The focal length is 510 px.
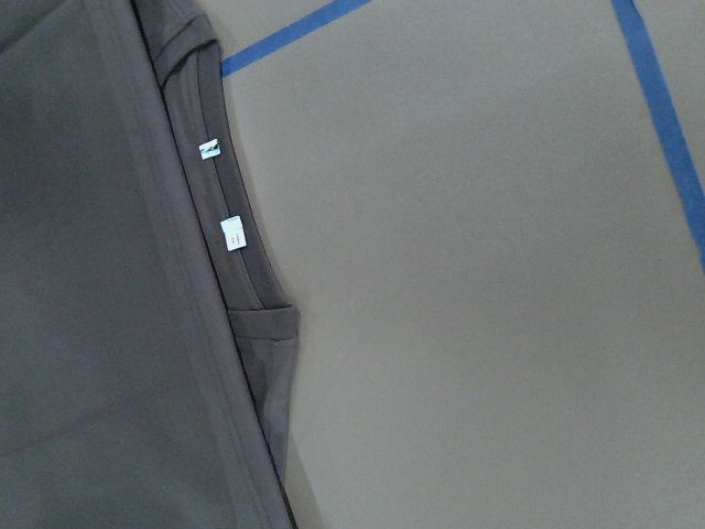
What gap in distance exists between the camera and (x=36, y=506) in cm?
36.8

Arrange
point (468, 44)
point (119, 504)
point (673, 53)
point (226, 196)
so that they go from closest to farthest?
point (673, 53), point (468, 44), point (226, 196), point (119, 504)

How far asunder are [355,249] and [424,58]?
0.107m

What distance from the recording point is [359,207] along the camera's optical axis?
282 millimetres

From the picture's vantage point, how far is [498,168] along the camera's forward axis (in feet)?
0.841

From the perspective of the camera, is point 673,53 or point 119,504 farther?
point 119,504

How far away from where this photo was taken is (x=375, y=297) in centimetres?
28.1

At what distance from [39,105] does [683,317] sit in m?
0.413

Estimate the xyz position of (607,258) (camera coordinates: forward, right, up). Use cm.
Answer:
(24.1, 12.0, 0.2)

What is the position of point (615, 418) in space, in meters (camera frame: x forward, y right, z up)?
(0.243, 0.125, -0.074)

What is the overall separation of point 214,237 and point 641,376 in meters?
0.241

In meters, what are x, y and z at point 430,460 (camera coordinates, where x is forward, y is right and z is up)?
(0.274, 0.041, -0.106)

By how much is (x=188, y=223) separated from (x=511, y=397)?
212 millimetres

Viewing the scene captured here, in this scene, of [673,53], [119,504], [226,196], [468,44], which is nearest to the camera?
[673,53]

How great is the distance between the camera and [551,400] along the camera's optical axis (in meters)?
0.253

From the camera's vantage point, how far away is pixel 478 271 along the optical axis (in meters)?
0.262

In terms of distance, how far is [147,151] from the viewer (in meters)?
0.325

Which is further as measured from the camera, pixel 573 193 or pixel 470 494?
pixel 470 494

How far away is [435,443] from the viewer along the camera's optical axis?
27.2 centimetres

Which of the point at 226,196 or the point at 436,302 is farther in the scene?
the point at 226,196

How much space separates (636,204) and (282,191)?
183 millimetres

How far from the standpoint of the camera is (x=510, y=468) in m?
0.260
